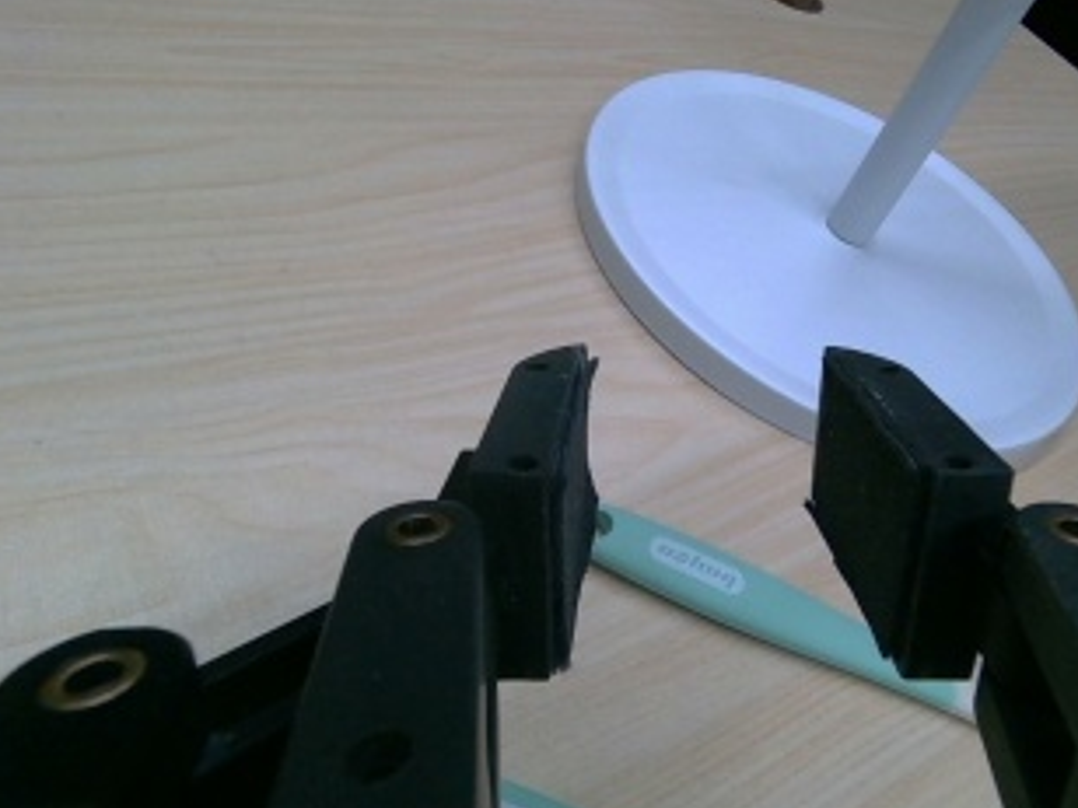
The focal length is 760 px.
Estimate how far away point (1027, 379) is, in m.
0.272
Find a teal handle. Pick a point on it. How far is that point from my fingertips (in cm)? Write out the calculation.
Where the fingertips would meet: at (722, 426), depth ≈ 11.2 cm
Teal handle: at (645, 550), depth ≈ 17.9 cm
Ahead = object depth - fingertip depth = 17.9 - 11.2 = 6.7 cm
Right of the fingertips ≈ -1.2 cm
Down from the fingertips ≈ 3.0 cm
Straight-line distance = sqrt(ahead^2 + right^2 + down^2) = sqrt(6.7^2 + (-1.2)^2 + 3.0^2) = 7.4 cm
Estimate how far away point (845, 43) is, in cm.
44.4
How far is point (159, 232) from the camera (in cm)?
20.1
